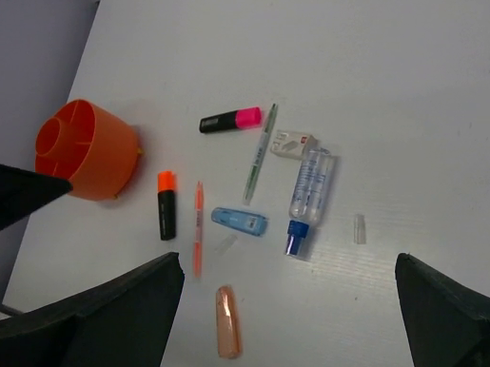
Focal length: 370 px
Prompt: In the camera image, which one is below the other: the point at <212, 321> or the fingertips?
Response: the point at <212, 321>

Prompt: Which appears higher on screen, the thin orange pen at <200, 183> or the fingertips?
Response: the thin orange pen at <200, 183>

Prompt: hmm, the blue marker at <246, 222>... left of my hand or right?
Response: left

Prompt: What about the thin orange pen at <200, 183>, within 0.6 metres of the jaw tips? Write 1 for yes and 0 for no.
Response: 1

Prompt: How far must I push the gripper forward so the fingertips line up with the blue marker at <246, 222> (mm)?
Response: 213 millimetres

